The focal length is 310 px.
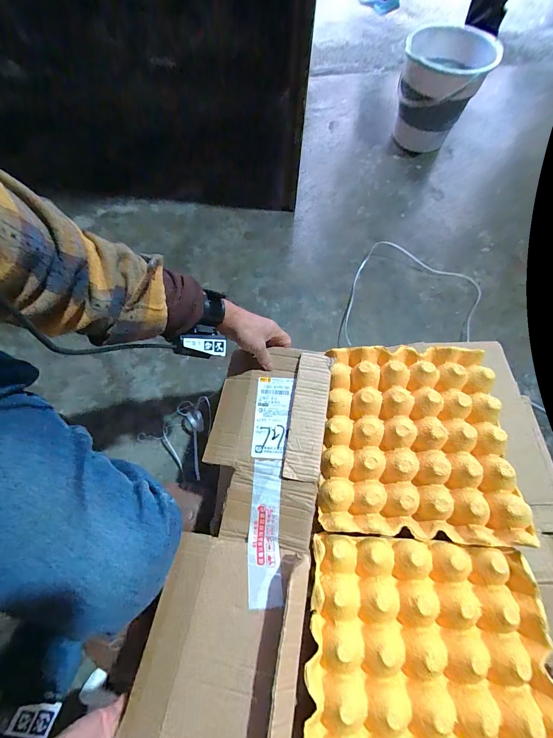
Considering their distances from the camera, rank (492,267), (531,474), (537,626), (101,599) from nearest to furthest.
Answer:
(101,599) → (537,626) → (531,474) → (492,267)

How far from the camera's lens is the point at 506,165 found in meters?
1.056

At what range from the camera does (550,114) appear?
123.9 centimetres

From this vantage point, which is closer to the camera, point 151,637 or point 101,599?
point 101,599

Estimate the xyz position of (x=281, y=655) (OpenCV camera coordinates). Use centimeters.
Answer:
(0.5, 29.7, 32.5)

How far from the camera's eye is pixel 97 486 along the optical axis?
9.56 inches

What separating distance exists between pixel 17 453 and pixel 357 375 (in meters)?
0.452

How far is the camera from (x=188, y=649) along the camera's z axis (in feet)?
1.194

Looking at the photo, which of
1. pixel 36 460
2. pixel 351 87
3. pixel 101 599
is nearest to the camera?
pixel 101 599

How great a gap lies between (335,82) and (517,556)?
1.601 m

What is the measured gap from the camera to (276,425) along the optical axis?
0.498 m

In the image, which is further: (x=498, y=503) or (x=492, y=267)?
(x=492, y=267)

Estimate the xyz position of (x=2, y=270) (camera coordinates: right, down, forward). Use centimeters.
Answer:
(-18.0, -6.5, 20.6)

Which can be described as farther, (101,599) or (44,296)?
(44,296)

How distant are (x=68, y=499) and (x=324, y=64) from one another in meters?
1.675

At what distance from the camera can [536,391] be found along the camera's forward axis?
763 mm

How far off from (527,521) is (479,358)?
0.829 ft

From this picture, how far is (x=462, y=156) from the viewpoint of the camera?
3.475 feet

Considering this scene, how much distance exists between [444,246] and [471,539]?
2.746 feet

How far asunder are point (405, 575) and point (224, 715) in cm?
26.3

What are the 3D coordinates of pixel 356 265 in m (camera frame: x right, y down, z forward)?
(0.235, -0.303, 0.914)

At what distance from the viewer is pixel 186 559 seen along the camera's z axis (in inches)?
16.75

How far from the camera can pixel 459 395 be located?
1.624 feet
